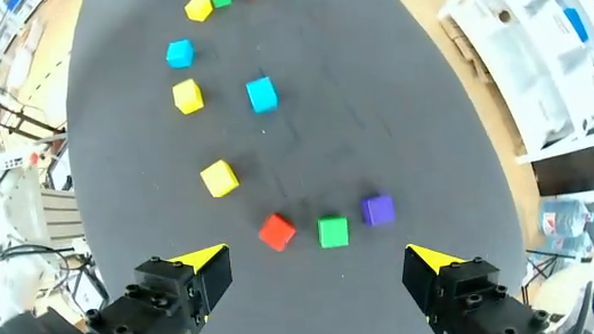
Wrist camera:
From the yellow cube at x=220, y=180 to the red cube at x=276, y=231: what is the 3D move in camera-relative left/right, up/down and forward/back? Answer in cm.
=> 6.3 centimeters to the right, 5.5 centimeters down and 0.1 centimeters forward.
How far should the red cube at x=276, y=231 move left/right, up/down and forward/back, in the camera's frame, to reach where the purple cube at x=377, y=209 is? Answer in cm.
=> 11.3 centimeters to the right, 2.2 centimeters up and 2.0 centimeters forward.
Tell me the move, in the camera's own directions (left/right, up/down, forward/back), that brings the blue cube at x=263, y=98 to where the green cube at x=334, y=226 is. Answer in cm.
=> 8.3 centimeters to the right, 14.7 centimeters down and 1.3 centimeters back.
